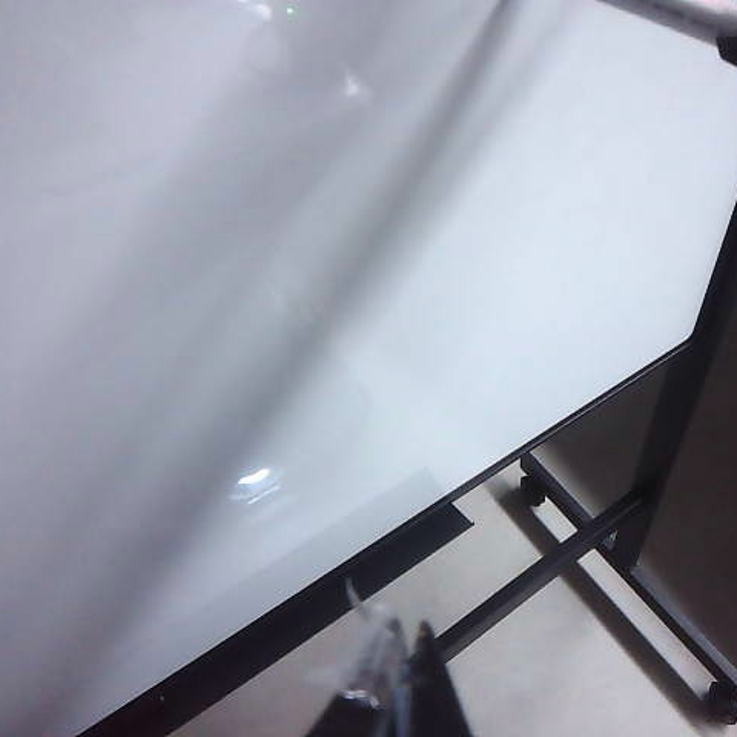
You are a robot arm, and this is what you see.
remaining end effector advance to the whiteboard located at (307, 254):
26.7 centimetres.
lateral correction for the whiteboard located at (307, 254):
Left.
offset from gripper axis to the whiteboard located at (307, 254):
7.6 centimetres left, 3.9 centimetres down.
